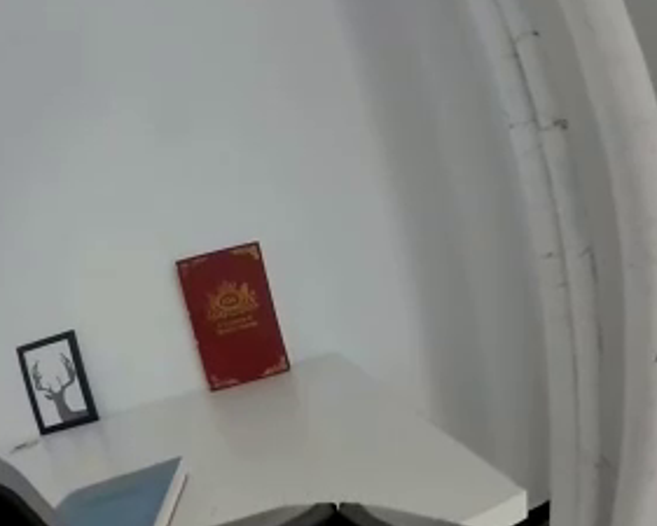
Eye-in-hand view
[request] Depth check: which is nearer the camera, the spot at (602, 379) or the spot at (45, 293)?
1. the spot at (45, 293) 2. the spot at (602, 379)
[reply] 2
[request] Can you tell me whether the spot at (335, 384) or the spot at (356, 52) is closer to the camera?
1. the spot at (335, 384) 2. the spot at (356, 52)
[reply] 1
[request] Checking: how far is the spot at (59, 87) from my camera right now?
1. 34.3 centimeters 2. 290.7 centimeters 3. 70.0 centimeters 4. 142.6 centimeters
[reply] 3
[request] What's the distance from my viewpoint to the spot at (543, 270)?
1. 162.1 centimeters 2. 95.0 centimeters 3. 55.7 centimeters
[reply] 3
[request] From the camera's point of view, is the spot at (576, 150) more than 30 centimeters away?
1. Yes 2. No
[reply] 1
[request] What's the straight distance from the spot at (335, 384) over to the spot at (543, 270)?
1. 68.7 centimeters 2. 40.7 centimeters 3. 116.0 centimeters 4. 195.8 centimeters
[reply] 2
